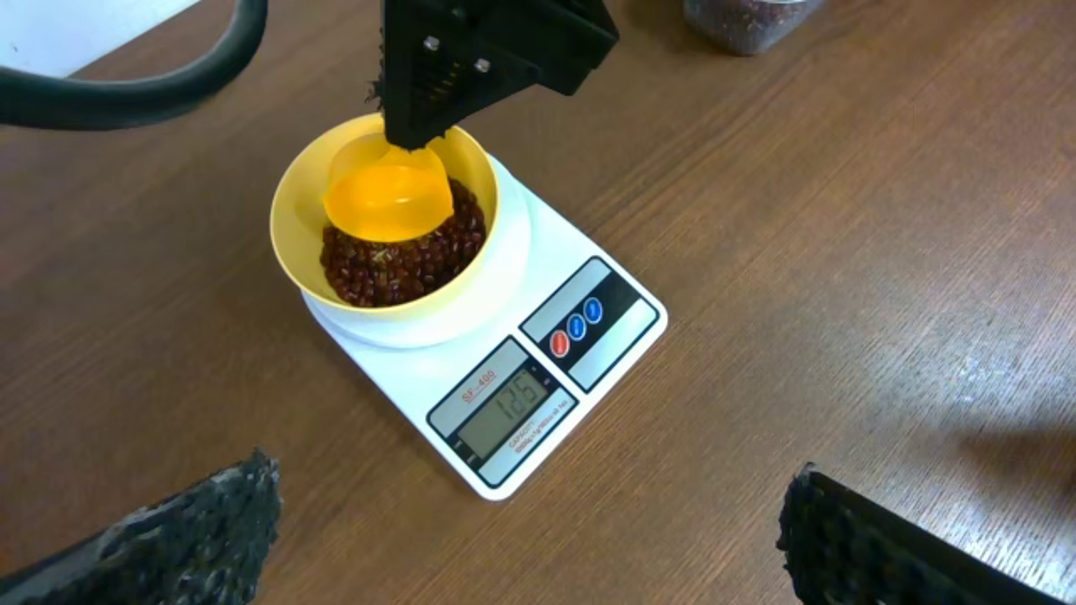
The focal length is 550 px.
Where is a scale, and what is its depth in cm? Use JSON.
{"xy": [547, 328], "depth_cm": 32.1}
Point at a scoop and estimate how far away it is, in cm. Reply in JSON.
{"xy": [387, 200], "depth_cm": 28.5}
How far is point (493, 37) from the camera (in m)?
0.184
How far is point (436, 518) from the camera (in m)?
0.301
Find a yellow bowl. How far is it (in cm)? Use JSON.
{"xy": [296, 215], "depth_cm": 29.5}
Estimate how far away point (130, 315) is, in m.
0.353
